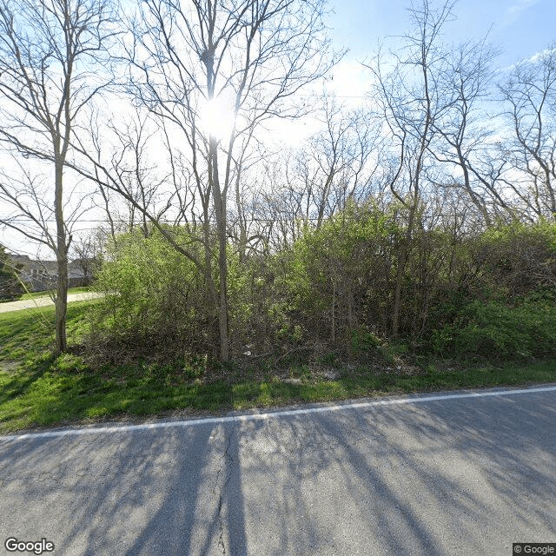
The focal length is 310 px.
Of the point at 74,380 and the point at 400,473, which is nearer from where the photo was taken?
the point at 400,473

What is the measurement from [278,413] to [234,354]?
2.36m

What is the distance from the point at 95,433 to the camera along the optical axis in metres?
3.68

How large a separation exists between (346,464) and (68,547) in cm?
227

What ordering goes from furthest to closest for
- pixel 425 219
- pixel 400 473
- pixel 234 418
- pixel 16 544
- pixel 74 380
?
pixel 425 219 > pixel 74 380 > pixel 234 418 > pixel 400 473 > pixel 16 544

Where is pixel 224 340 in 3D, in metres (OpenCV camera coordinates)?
(-1.03, 1.22, 5.94)

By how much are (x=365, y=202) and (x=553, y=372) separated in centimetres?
467

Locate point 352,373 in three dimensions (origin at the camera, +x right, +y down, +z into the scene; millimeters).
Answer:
(1338, 1729, 5539)

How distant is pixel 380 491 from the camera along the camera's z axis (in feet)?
8.48

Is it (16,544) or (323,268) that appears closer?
(16,544)

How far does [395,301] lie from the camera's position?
22.4 feet

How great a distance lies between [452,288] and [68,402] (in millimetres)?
7646

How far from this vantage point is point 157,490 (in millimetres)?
2684

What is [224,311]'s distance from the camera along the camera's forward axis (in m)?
6.02

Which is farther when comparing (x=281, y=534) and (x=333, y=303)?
(x=333, y=303)

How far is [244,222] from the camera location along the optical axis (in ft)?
47.2

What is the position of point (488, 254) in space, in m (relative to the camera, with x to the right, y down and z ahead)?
(4.89, -0.55, 7.13)

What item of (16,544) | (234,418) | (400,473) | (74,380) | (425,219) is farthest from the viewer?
(425,219)

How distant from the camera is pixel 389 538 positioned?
7.07 feet

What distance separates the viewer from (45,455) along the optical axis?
3.26m

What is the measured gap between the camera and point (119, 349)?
648 cm

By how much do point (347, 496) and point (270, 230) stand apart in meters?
12.2

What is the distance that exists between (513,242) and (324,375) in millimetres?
5639
